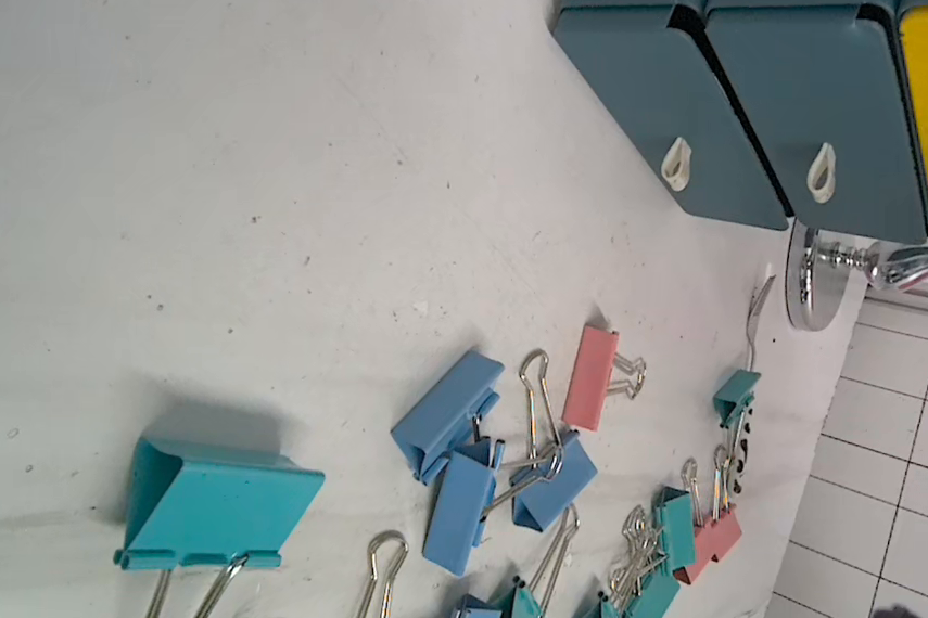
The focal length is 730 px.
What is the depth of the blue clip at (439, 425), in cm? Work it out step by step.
Real span ≈ 5.3 cm
Edge pixels: (407, 460), (498, 364)
Span in pixels = √((498 − 407)² + (460 − 364)²) = 132 px
Depth = focal length × real span ÷ span in pixels = 730 × 5.3 ÷ 132 = 29.3 cm
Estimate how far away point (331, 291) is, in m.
0.263
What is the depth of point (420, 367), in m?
0.306
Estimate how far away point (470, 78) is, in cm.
30.5
